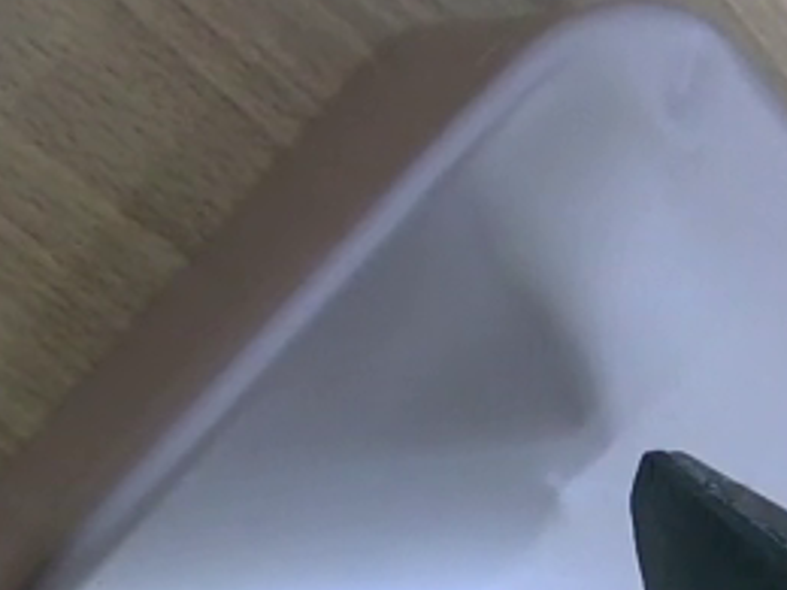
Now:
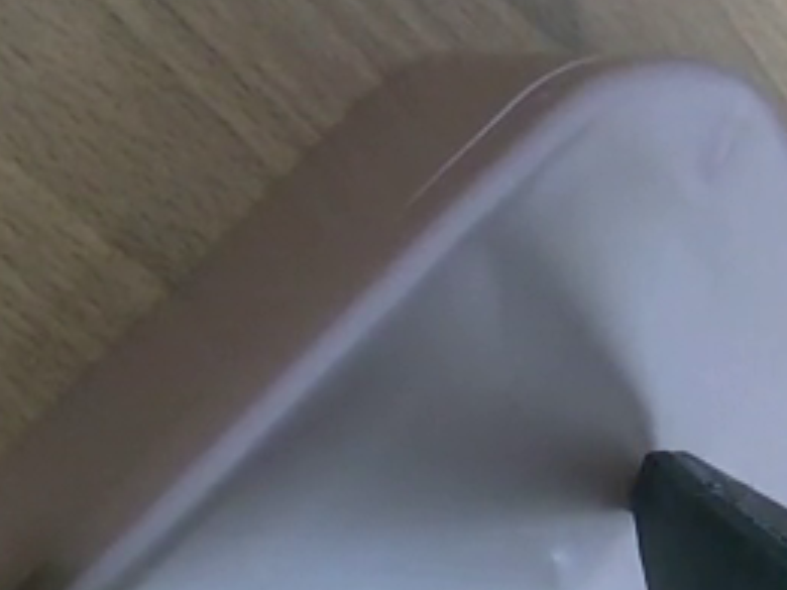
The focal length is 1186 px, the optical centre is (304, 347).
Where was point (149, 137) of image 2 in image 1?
[159, 116]
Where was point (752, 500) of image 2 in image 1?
on the gripper
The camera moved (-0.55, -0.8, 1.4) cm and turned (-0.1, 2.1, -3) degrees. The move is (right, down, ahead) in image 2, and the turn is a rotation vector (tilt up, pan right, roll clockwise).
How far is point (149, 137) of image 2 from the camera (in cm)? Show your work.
In image 1: (159, 116)
Lens distortion: small
With the camera's turn undone = (159, 116) rotated by (0.1, -2.1, 3) degrees = (127, 104)
Disparity in y = 104 − 137 = -33 px
Pixels from centre = 104 − 347 = -243 px
Depth = (focal length × move down − pixels from centre × move ahead) ÷ disparity = (1186 × (-0.8) − (-243) × 1.4) ÷ (-33) = (-948.8 − (-340.2)) ÷ (-33) = -608.6 ÷ (-33) = 18.4 cm
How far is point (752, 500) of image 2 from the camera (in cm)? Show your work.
In image 1: it moves with the camera, so can't triangulate
Depth ≈ 12.5 cm
